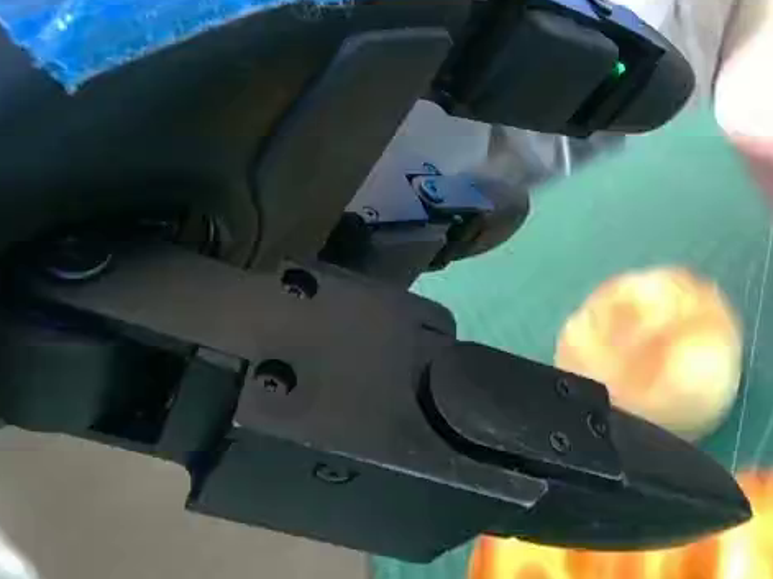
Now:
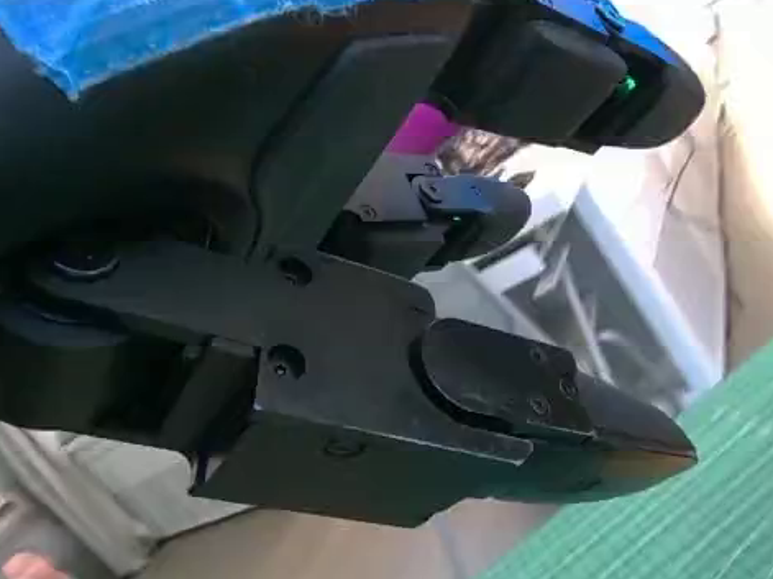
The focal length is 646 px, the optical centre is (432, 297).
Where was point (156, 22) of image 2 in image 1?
moved
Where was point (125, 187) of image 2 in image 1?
on the gripper
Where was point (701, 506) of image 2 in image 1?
[597, 206]
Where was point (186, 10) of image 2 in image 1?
moved
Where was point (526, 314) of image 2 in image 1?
hidden
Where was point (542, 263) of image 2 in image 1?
hidden
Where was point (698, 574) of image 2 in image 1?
[579, 246]
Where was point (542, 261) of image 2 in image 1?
hidden
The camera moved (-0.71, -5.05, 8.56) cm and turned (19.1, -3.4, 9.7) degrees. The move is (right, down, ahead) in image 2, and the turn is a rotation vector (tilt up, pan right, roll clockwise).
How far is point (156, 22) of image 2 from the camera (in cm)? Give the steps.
Same point in image 1: it moved, so can't triangulate
Depth by eye ≈ 5.4 cm
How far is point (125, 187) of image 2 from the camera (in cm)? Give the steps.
Same point in image 1: it moves with the camera, so can't triangulate
Depth by eye ≈ 6.0 cm
